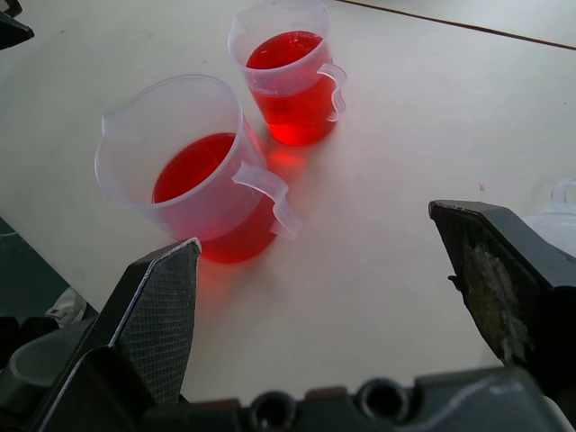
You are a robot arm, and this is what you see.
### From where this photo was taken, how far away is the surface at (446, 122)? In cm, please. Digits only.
27

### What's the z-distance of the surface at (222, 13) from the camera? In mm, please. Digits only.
403

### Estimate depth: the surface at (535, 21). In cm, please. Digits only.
30

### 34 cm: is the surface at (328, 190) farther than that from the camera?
No

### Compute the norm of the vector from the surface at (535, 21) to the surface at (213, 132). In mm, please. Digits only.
285

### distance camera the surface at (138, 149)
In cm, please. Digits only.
25

